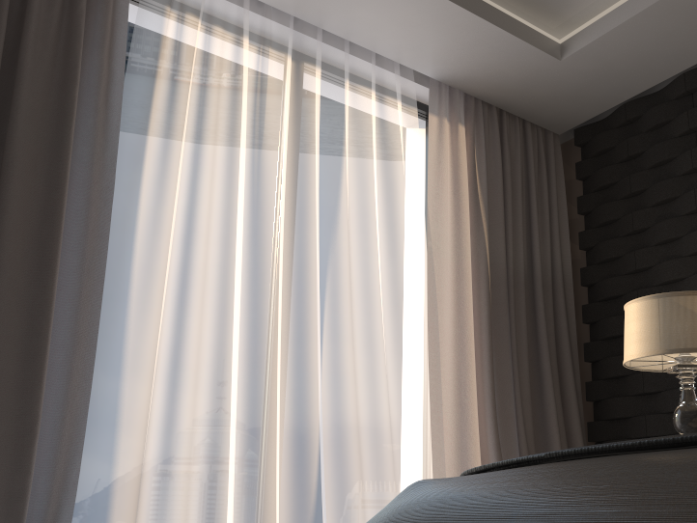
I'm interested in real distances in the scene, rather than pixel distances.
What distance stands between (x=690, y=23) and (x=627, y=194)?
0.94m

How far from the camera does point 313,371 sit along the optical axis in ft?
11.0

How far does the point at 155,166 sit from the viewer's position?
10.5ft

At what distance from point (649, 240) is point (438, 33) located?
141 centimetres

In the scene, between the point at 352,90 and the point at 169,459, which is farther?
the point at 352,90

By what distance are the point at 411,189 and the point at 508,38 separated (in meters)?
0.82

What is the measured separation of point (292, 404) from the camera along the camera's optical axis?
3366mm

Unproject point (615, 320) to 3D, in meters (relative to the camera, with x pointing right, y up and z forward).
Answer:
(1.31, -0.30, 4.05)

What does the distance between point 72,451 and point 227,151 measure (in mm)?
1230

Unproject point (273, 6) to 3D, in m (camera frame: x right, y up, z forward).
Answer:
(-0.30, 1.06, 3.61)

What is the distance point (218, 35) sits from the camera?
3.44m

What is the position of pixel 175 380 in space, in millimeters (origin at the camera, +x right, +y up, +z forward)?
(-588, -411, 3082)

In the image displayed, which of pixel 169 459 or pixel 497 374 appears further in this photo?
pixel 497 374

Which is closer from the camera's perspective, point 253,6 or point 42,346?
point 42,346

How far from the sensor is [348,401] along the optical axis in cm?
346

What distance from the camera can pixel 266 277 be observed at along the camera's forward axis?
3328 mm

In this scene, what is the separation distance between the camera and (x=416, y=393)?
12.1 feet

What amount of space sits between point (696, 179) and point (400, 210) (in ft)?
4.56

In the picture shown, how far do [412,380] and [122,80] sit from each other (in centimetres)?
166

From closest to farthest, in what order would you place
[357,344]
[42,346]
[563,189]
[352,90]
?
1. [42,346]
2. [357,344]
3. [352,90]
4. [563,189]

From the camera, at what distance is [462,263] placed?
3954mm

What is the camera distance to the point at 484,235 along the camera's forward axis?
13.2 feet

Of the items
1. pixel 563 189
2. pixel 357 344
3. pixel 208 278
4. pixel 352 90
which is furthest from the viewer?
pixel 563 189
